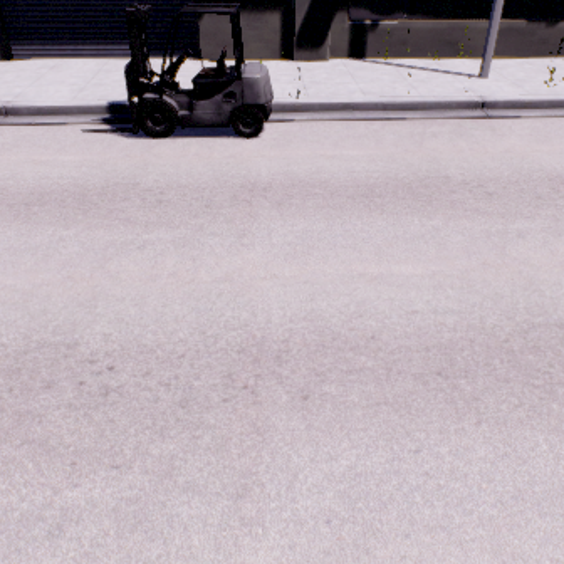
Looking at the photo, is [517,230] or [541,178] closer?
[517,230]

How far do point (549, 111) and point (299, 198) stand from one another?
686cm

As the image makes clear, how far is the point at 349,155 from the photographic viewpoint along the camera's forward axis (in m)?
9.44

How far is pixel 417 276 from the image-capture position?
6.36 meters

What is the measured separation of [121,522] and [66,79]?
37.7 ft

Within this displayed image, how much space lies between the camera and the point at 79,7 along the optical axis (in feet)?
44.3

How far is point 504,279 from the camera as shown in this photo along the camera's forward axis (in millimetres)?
6313

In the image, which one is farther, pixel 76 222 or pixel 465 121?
pixel 465 121

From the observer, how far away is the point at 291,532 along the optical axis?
3819 millimetres

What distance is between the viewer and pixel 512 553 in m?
3.70

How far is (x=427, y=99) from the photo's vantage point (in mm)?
11244

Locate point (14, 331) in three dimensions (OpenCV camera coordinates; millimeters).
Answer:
(-2723, 487, 5536)

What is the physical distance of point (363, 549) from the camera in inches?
147

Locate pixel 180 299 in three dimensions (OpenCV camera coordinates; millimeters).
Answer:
(-1120, 177, 5980)

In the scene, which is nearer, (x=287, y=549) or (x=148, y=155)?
(x=287, y=549)

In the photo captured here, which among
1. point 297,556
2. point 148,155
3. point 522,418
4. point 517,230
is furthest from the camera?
point 148,155

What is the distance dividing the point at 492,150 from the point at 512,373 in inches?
232

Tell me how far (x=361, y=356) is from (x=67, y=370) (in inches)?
109

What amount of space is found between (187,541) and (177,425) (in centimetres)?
101

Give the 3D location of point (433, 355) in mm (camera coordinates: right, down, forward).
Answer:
(1484, 696, 5267)

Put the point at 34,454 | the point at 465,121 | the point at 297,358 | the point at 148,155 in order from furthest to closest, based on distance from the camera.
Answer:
1. the point at 465,121
2. the point at 148,155
3. the point at 297,358
4. the point at 34,454

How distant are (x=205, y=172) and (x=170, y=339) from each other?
13.6ft

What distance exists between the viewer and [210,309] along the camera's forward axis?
19.2ft
